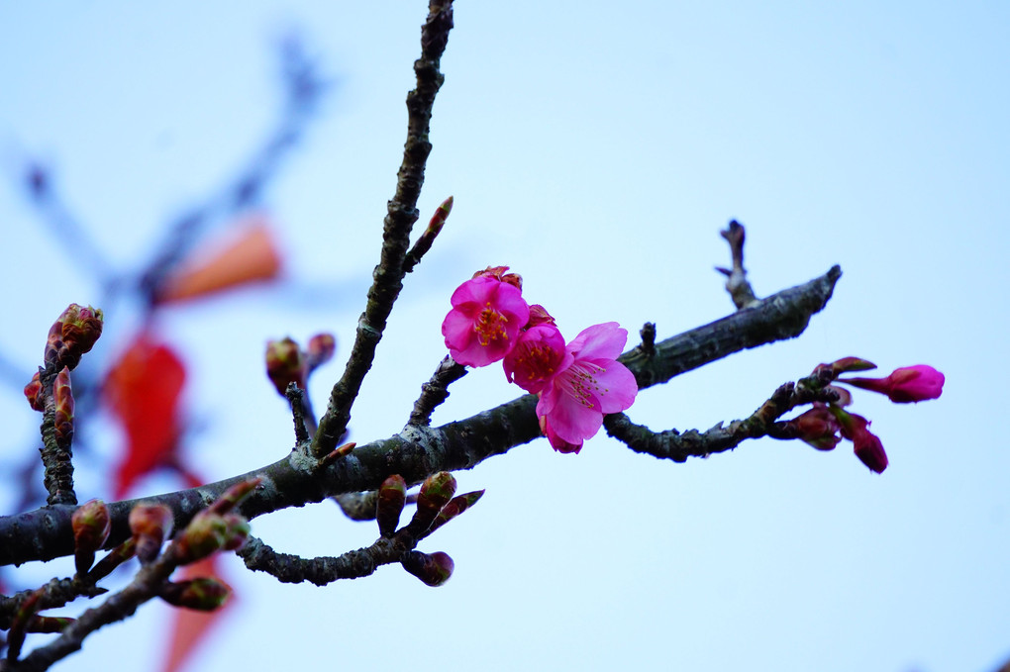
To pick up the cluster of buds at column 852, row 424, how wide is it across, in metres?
about 0.022 m
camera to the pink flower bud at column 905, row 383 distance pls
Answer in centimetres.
about 23.2 cm
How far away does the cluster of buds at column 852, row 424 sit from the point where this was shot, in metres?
about 0.226 m
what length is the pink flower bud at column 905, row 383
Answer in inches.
about 0.8 in
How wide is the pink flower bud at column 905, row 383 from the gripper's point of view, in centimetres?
about 0.7 cm
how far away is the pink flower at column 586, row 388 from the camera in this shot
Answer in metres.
about 0.223 m
